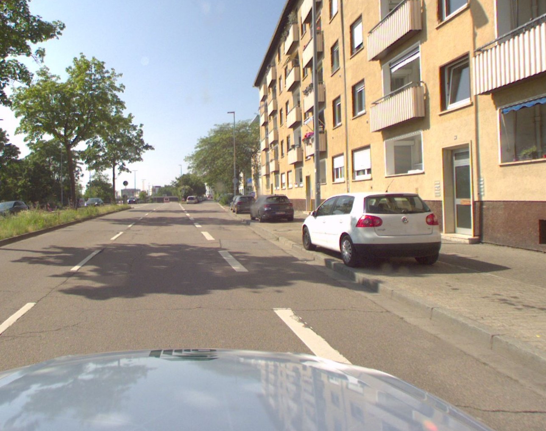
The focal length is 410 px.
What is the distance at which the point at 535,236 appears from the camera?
10716 mm

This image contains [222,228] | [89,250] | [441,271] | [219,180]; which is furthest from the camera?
[219,180]

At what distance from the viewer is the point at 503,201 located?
11596mm

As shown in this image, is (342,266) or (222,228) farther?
(222,228)

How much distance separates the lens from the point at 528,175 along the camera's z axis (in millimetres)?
10776

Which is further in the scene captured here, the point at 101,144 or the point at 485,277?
the point at 101,144

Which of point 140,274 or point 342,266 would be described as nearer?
point 140,274

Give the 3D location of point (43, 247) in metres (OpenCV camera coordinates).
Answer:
(-6.76, 0.97, 10.99)

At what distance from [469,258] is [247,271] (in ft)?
15.4

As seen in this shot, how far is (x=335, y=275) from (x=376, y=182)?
1024 cm

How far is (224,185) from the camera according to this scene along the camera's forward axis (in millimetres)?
64645

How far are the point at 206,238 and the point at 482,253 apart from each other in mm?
7790

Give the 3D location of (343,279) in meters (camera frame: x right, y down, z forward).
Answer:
(1.17, 1.15, 8.15)

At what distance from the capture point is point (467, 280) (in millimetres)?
7500

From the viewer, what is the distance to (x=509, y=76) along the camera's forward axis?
10503 mm

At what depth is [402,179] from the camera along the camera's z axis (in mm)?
15943

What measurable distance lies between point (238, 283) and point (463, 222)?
29.1 ft

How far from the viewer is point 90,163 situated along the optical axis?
1567 inches

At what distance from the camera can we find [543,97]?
1033 centimetres

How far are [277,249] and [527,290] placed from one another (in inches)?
250

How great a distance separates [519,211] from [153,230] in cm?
1247

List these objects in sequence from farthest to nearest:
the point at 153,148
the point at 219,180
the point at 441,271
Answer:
the point at 219,180 > the point at 153,148 > the point at 441,271

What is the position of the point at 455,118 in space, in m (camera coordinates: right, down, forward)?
(4.92, -2.75, 13.10)
